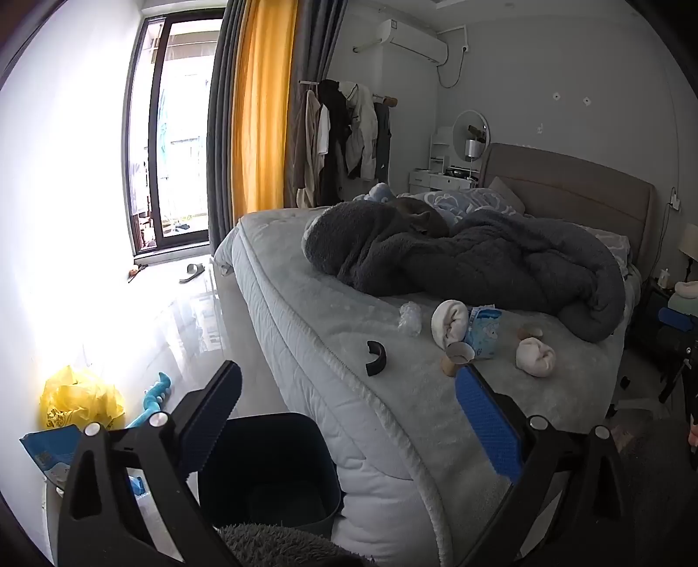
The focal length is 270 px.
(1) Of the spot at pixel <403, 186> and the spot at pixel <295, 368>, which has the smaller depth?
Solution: spot at pixel <295, 368>
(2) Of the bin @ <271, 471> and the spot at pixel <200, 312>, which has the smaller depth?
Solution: bin @ <271, 471>
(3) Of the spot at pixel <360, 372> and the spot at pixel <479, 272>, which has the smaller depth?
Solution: spot at pixel <360, 372>
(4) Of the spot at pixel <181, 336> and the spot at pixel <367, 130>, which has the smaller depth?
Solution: spot at pixel <181, 336>
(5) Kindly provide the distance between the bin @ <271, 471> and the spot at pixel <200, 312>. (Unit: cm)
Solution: 97.9
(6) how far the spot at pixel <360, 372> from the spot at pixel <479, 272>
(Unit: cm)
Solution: 35.4
